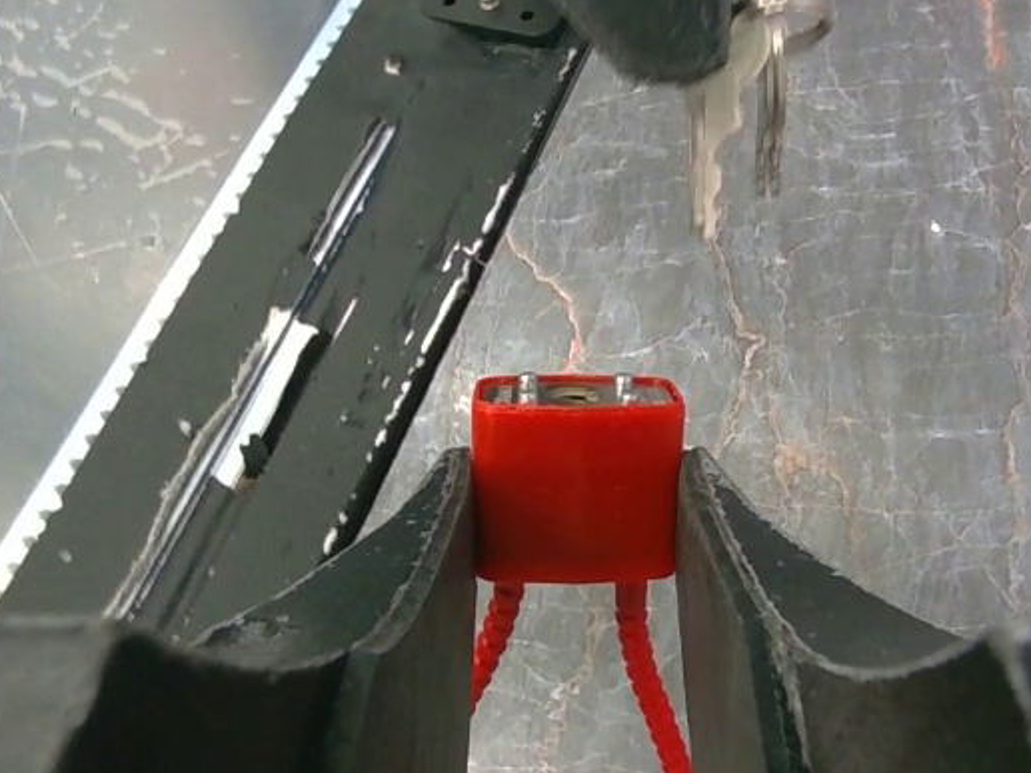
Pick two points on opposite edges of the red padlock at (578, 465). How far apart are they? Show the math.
Actual span ≈ 3.3 cm
Opposite edges: (578, 374), (578, 582)
Apparent span = 582 - 374 = 208 px
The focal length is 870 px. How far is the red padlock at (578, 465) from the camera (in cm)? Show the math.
Depth = focal length * actual span / apparent span = 870 * 3.3 / 208 = 13.8 cm
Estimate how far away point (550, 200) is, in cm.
35.4
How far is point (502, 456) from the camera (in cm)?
13.3
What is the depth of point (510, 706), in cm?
27.8
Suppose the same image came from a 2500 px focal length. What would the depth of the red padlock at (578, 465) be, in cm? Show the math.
Depth = focal length * actual span / apparent span = 2500 * 3.3 / 208 = 39.7 cm
